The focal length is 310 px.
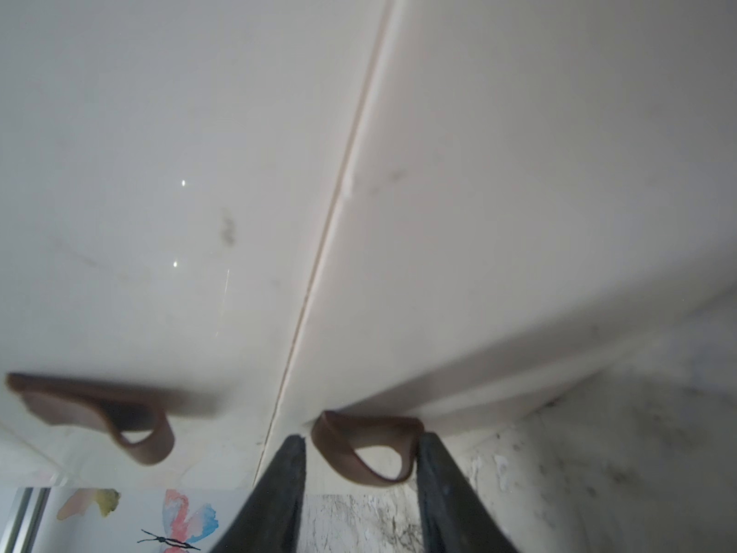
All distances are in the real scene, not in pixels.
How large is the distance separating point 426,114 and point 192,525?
732mm

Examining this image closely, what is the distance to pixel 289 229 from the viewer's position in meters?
0.044

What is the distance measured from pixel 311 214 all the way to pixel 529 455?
0.319ft

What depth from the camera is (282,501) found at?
6.8cm

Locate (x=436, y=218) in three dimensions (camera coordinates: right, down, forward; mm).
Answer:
(9, -8, 44)

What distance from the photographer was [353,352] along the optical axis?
0.234 ft

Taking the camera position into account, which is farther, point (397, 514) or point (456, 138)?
point (397, 514)

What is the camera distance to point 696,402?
6.4 centimetres

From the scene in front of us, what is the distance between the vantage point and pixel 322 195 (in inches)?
1.63

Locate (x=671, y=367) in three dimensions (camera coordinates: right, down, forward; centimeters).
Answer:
(6.3, 1.8, 6.8)

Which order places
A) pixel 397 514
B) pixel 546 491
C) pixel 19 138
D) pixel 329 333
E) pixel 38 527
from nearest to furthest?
pixel 19 138
pixel 329 333
pixel 546 491
pixel 397 514
pixel 38 527

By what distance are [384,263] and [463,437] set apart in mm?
86

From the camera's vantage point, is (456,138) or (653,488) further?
(653,488)

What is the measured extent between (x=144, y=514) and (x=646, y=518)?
2.359 ft

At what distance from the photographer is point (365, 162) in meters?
0.039

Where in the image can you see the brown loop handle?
[366,455]

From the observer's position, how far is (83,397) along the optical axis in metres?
0.071

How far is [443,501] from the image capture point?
69mm
